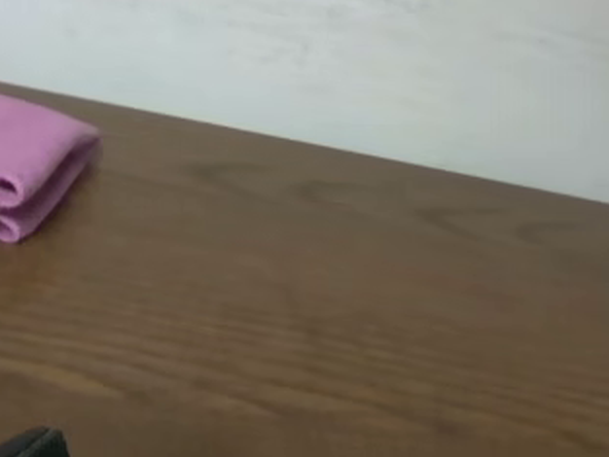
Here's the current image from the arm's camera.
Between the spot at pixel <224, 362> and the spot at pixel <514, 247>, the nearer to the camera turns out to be the spot at pixel <224, 362>.
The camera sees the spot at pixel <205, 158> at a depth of 0.550 metres.
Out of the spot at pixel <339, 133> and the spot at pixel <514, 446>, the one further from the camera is the spot at pixel <339, 133>.
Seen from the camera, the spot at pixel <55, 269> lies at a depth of 0.387 metres.
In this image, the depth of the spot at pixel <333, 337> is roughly 0.384 metres.
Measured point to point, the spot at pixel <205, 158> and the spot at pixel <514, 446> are 0.343 metres apart.
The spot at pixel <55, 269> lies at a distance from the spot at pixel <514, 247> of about 0.358 metres.
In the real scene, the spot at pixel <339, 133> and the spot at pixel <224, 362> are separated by 0.332 metres, point to point.
